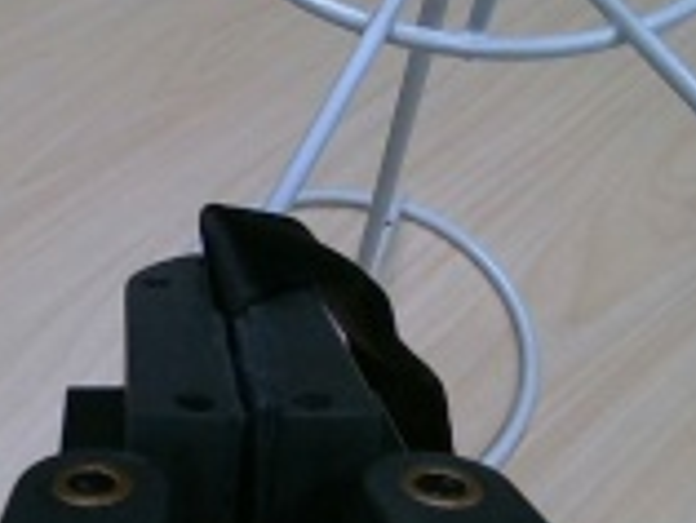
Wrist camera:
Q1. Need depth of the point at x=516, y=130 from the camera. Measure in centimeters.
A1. Close to 44.0 centimeters.

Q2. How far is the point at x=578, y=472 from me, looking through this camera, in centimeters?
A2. It's 35.5 centimeters away.

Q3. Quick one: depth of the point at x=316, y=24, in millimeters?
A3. Roughly 461 millimeters.

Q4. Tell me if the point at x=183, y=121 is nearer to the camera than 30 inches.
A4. yes

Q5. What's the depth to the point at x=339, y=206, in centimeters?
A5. Roughly 40.3 centimeters.

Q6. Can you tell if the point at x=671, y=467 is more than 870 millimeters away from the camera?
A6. no

